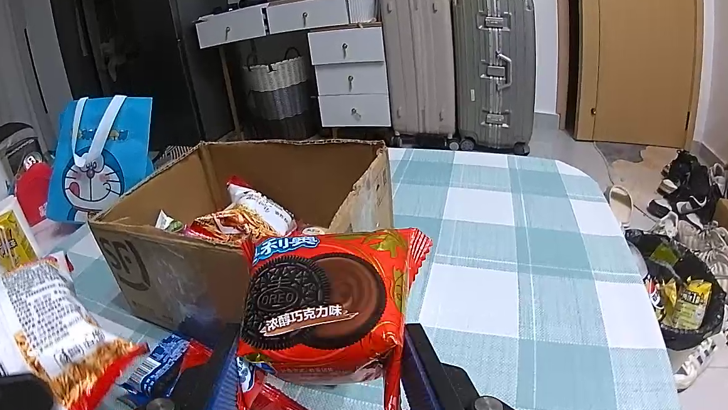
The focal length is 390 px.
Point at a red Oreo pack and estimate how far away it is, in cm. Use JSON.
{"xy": [330, 300], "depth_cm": 11.2}
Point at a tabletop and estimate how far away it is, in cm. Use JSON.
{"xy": [543, 245], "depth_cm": 35.3}
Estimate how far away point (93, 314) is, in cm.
35.5
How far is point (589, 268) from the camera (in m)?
0.312
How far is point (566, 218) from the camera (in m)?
0.385
